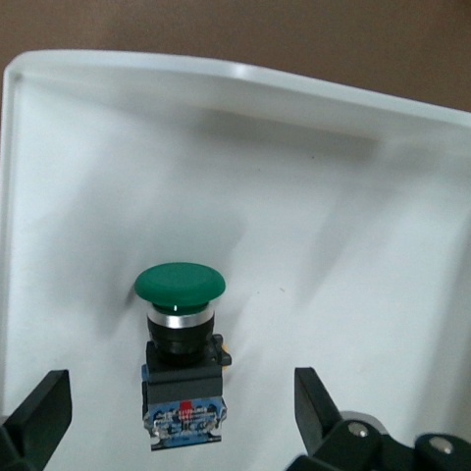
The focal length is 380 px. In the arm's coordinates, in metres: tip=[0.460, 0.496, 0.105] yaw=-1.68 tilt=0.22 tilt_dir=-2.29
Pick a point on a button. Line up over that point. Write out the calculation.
Button: pixel (180, 353)
Going straight down, the gripper lands at: (182, 375)
Error right in the picture ≈ -0.001 m
Error up in the picture ≈ 0.010 m
Picture right, in the arm's axes = (cos(yaw), sin(yaw)) = (cos(-1.68), sin(-1.68)) = (-0.109, -0.994)
Picture up, in the arm's axes = (-sin(yaw), cos(yaw)) = (0.994, -0.109)
Move = error right · picture right + error up · picture up = -0.001 · (-0.109, -0.994) + 0.010 · (0.994, -0.109) = (0.010, 0.000) m
Goal = tip + move = (0.460, 0.496) + (0.010, 0.000) = (0.470, 0.496) m
Length of the move = √(0.010² + 0.000²) = 0.010 m
Already lined up (within 0.02 m)? 0.010 < 0.02, so yes
